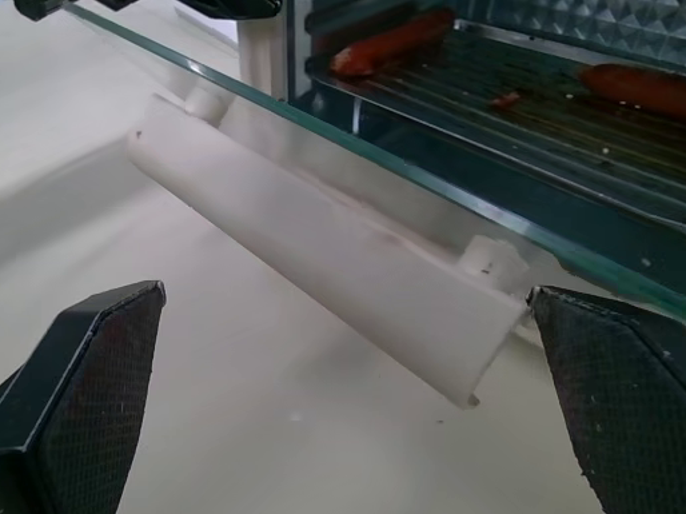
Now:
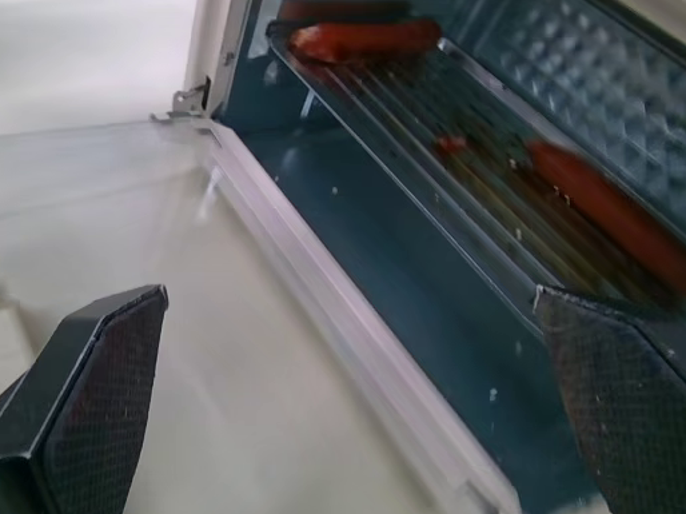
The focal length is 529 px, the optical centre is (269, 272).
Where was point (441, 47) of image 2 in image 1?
[457, 27]
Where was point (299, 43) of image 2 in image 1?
[338, 67]
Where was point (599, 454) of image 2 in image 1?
on the gripper
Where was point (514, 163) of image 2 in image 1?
[571, 96]
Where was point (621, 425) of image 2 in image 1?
on the gripper
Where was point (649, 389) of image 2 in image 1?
on the gripper
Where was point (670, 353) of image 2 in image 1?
on the gripper
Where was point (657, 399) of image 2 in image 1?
on the gripper
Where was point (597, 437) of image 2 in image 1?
on the gripper
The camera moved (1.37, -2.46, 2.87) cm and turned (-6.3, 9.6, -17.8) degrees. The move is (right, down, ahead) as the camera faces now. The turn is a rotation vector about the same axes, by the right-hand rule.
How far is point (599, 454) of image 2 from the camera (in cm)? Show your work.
In image 1: it moves with the camera, so can't triangulate
Estimated depth ≈ 8.0 cm
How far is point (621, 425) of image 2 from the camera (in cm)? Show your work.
In image 1: it moves with the camera, so can't triangulate
Estimated depth ≈ 7.4 cm
